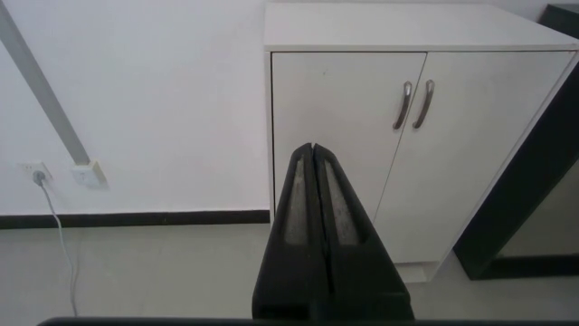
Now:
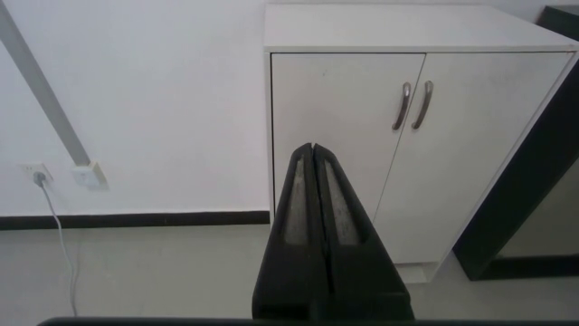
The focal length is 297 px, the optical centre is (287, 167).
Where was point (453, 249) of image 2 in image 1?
[454, 249]
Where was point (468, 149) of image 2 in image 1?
[469, 149]
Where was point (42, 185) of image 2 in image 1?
[41, 184]
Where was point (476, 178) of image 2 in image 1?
[477, 178]
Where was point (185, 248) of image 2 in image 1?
[185, 247]
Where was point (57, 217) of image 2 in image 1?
[57, 216]
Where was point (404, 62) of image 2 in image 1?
[405, 61]
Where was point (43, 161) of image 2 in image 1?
[43, 160]
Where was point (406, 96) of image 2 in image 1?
[407, 95]
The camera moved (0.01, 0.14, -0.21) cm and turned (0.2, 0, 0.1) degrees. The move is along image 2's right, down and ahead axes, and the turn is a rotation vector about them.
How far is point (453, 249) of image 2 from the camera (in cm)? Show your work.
Same point in image 1: (454, 249)
Lens distortion: small
Corrected for the turn = (454, 249) rotated by (-0.2, 0, -0.1) degrees = (454, 250)
Disparity in x = 454 − 453 = 1 px, too small to triangulate
Depth ≈ 93.2 cm
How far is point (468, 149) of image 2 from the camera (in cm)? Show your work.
Same point in image 1: (469, 149)
Lens distortion: small
Corrected for the turn = (469, 149) rotated by (-0.2, 0, -0.1) degrees = (469, 150)
Disparity in x = 469 − 468 = 1 px, too small to triangulate
Depth ≈ 53.4 cm
